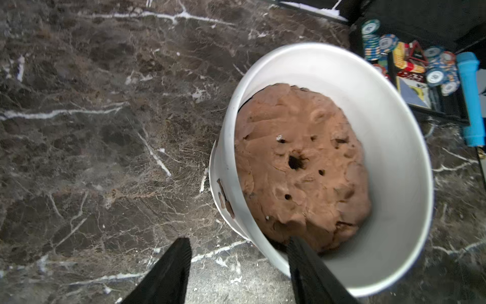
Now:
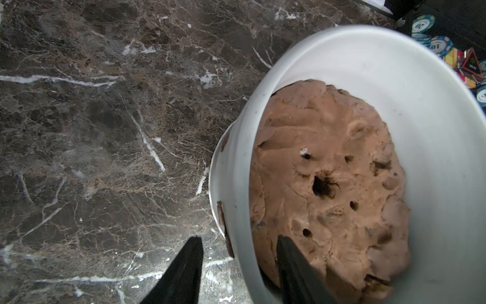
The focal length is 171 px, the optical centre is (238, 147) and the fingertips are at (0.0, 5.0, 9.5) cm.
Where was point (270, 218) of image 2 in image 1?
[259, 189]
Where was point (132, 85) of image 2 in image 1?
[136, 108]
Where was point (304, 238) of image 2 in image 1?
[286, 200]
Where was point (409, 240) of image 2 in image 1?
[369, 194]
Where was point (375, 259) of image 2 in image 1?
[342, 209]
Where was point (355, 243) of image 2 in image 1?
[325, 199]
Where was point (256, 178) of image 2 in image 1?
[244, 162]
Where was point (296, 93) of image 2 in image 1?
[267, 95]
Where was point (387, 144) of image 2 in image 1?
[344, 124]
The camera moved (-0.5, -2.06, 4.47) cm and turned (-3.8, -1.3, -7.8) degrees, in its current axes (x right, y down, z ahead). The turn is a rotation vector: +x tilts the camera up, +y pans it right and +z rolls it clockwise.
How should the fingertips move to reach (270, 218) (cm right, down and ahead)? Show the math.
In image 1: (259, 189)
Lens distortion: small
Corrected for the turn = (259, 189) rotated by (3.8, 1.3, 7.8) degrees = (258, 180)
Disparity in y = 180 − 218 = -38 px
Pixels from centre = 180 − 147 = 33 px
Depth = (focal length × move down − pixels from centre × move ahead) ÷ disparity = (171 × (-2.06) − 33 × 4.47) ÷ (-38) = (-352.26 − 147.51) ÷ (-38) = -499.77 ÷ (-38) = 13.2 cm
Right of the camera ≈ 2.5 cm
Down from the camera ≈ 5.2 cm
From the fingertips = (right, down, depth) − fingertips = (2.5, 5.2, 13.2) − (0.0, 5.0, 9.5) = (2.5, 0.2, 3.7) cm
Is that point where the fingertips would close? no
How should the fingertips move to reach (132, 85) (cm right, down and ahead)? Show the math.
In image 1: (136, 108)
Lens distortion: small
Corrected for the turn = (136, 108) rotated by (3.8, 1.3, 7.8) degrees = (146, 83)
Disparity in x = 146 − 132 = 14 px
Pixels from centre = 146 − 238 = -92 px
Depth = (focal length × move right − pixels from centre × move ahead) ÷ disparity = (171 × (-0.5) − (-92) × 4.47) ÷ 14 = (-85.5 − (-411.24)) ÷ 14 = 325.74 ÷ 14 = 23.3 cm
Right of the camera ≈ -14.5 cm
Down from the camera ≈ -7.9 cm
From the fingertips = (right, down, depth) − fingertips = (-14.5, -7.9, 23.3) − (0.0, 5.0, 9.5) = (-14.5, -12.9, 13.8) cm
Is that point where the fingertips would close? no
